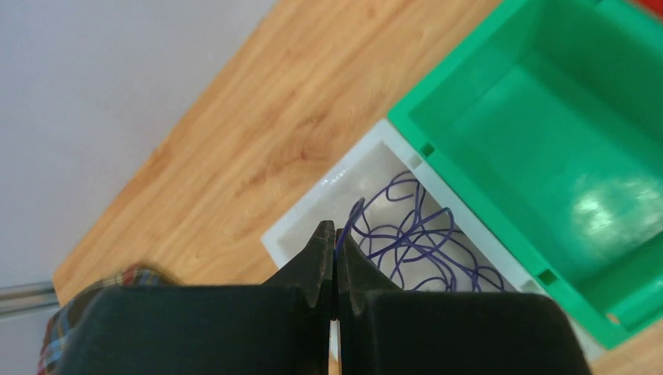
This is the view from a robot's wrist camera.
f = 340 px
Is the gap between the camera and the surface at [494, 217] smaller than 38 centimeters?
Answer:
Yes
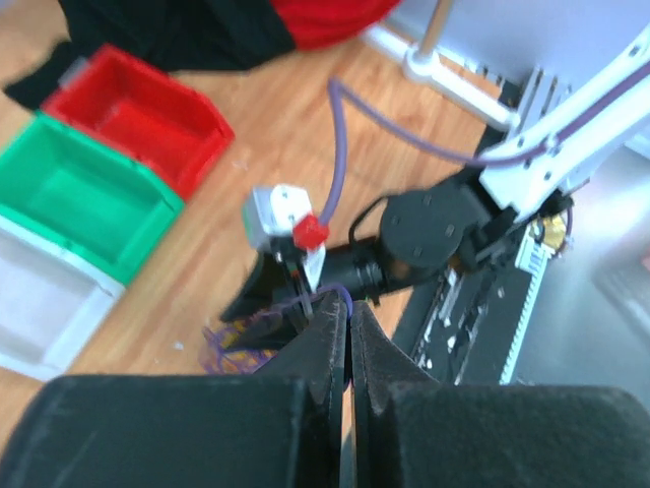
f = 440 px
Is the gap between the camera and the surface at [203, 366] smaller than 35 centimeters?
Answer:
No
